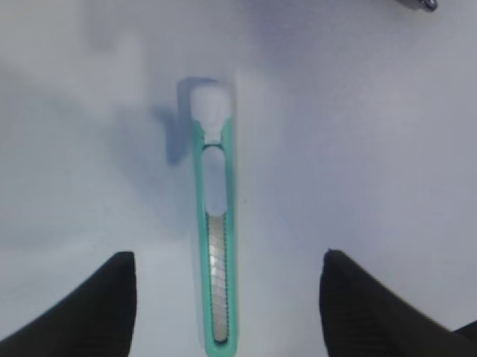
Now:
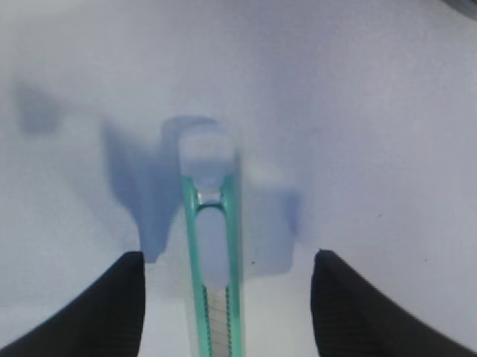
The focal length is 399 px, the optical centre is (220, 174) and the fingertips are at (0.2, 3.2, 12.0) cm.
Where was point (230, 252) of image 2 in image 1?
[227, 185]
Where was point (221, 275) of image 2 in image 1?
[220, 203]
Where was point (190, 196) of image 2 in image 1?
[197, 137]
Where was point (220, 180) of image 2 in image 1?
[221, 124]
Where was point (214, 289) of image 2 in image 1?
[214, 214]
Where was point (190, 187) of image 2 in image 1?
[197, 129]
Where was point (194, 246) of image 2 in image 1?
[200, 179]
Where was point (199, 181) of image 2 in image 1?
[205, 125]
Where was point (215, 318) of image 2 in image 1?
[214, 235]
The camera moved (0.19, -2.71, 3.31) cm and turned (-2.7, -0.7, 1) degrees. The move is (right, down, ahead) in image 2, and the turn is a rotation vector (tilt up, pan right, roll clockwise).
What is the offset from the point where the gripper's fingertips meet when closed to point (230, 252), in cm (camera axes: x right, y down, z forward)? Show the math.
Same point in image 1: (227, 185)
Lens distortion: small
Corrected for the turn = (227, 185) rotated by (2.7, 0.7, -1) degrees = (232, 166)
Parallax in y = 166 − 252 = -86 px
Pixels from centre = 166 − 174 = -8 px
Depth = (focal length × move down − pixels from centre × move ahead) ÷ parallax = (399 × (-2.71) − (-8) × 3.31) ÷ (-86) = (-1081.29 − (-26.48)) ÷ (-86) = -1054.81 ÷ (-86) = 12.3 cm
Right of the camera = (x − centre x) × depth ÷ focal length = (230 − 220) × 12.3 ÷ 399 = 0.3 cm
Down from the camera = (y − centre y) × depth ÷ focal length = (252 − 174) × 12.3 ÷ 399 = 2.4 cm
From the fingertips = (right, down, depth) − fingertips = (0.3, 2.4, 12.3) − (0.2, 3.2, 12.0) = (0.1, -0.8, 0.3) cm
Between the fingers? yes
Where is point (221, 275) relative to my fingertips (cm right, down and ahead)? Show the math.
Same point in image 1: (220, 203)
Lens distortion: small
Corrected for the turn = (220, 203) rotated by (2.7, 0.7, -1) degrees = (225, 184)
Parallax in y = 184 − 275 = -91 px
Pixels from centre = 184 − 174 = 10 px
Depth = (focal length × move down − pixels from centre × move ahead) ÷ parallax = (399 × (-2.71) − 10 × 3.31) ÷ (-91) = (-1081.29 − 33.1) ÷ (-91) = -1114.39 ÷ (-91) = 12.2 cm
Right of the camera = (x − centre x) × depth ÷ focal length = (221 − 220) × 12.2 ÷ 399 = 0.0 cm
Down from the camera = (y − centre y) × depth ÷ focal length = (275 − 174) × 12.2 ÷ 399 = 3.1 cm
From the fingertips = (right, down, depth) − fingertips = (0.0, 3.1, 12.2) − (0.2, 3.2, 12.0) = (-0.2, -0.1, 0.2) cm
Between the fingers? yes
